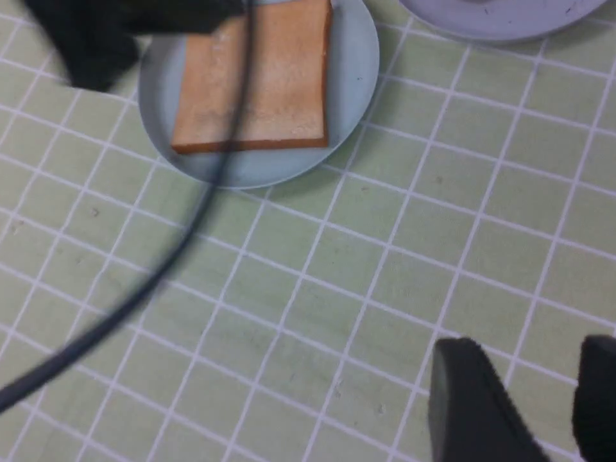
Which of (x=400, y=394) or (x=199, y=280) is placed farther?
(x=199, y=280)

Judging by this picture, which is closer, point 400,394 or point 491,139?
point 400,394

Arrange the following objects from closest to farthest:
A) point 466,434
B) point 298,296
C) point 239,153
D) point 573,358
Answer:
1. point 466,434
2. point 573,358
3. point 298,296
4. point 239,153

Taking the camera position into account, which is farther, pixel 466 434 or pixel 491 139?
pixel 491 139

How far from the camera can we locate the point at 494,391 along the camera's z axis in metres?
0.09

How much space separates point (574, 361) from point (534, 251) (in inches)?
2.78

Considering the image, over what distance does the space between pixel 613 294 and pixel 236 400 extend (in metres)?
0.24

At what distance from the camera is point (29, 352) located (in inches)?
16.81

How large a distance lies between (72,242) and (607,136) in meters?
0.39

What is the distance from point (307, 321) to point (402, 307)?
0.208 ft

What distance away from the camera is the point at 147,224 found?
43.8 centimetres

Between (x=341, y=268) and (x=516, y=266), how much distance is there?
112 mm

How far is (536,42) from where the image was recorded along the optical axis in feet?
1.37

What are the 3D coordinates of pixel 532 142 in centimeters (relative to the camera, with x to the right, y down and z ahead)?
(15.0, -5.9, 39.6)

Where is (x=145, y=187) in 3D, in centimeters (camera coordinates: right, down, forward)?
(-12.5, -3.3, 44.8)

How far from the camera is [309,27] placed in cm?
43.8

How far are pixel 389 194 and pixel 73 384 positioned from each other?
0.860 ft

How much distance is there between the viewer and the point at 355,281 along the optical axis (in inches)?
15.44

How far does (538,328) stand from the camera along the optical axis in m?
0.36

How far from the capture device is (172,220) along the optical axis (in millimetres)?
435

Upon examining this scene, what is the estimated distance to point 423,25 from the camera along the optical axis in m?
0.44

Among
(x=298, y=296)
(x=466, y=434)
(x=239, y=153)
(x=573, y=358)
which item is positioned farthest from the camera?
(x=239, y=153)

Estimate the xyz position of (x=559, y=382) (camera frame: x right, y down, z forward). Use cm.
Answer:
(14.9, 9.0, 34.8)
